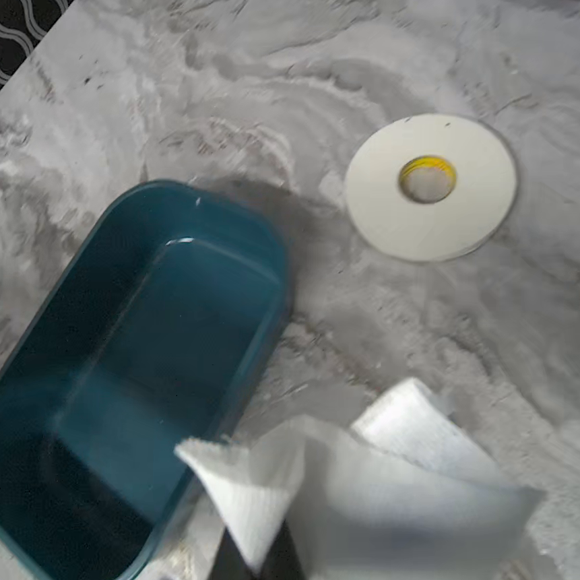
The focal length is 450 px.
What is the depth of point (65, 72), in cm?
54.6
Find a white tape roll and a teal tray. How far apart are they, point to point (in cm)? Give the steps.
White tape roll: at (429, 173), depth ≈ 35.5 cm
Teal tray: at (133, 366), depth ≈ 36.4 cm
Offset across the image ≈ 27.5 cm
Depth offset = 36.4 - 35.5 = 0.9 cm
Distance = √(offset across the image² + depth offset²) = √(27.5² + 0.9²) = 27.5 cm
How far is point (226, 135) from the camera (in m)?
0.435
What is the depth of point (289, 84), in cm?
43.7
